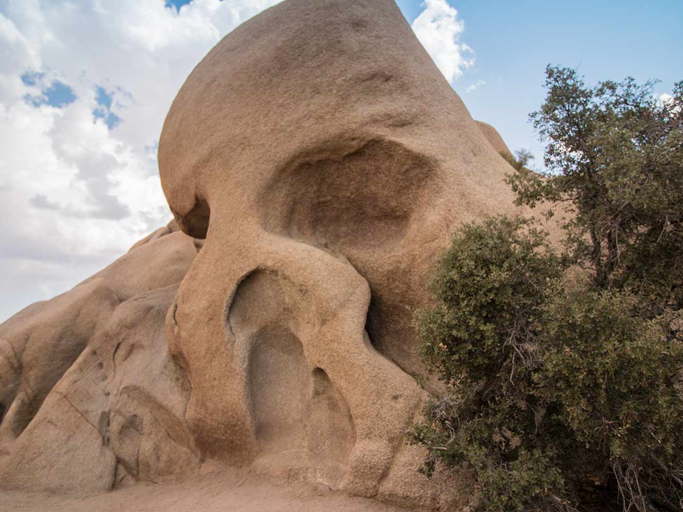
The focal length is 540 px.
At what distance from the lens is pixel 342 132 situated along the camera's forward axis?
977 cm

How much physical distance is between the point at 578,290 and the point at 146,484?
9.09 m

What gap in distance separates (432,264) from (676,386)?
11.9 ft

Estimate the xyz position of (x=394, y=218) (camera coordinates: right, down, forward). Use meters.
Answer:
(1.01, -0.71, 10.28)

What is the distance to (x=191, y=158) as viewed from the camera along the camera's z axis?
11490 mm

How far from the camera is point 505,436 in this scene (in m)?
7.00

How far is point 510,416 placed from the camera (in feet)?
22.9

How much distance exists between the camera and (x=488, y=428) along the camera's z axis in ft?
22.6

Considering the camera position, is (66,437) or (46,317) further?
(46,317)

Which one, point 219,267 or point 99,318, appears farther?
point 99,318

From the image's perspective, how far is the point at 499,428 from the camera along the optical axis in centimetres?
690

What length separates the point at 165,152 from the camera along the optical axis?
41.2 feet

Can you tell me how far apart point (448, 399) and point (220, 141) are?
6.83 meters

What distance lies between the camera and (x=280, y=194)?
406 inches

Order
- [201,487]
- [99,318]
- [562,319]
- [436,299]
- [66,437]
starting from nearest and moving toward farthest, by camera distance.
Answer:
[562,319] → [436,299] → [201,487] → [66,437] → [99,318]

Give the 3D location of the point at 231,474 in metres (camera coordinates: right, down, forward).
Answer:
(-1.95, 3.90, 9.57)

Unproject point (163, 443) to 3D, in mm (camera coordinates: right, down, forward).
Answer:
(-3636, 3828, 10992)

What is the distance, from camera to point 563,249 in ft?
27.2

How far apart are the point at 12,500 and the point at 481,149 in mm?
11301

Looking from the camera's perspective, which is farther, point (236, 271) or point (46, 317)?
point (46, 317)

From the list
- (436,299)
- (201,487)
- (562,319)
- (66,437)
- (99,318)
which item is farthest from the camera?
(99,318)

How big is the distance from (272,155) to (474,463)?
6.45 meters

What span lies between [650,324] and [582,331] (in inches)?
27.4
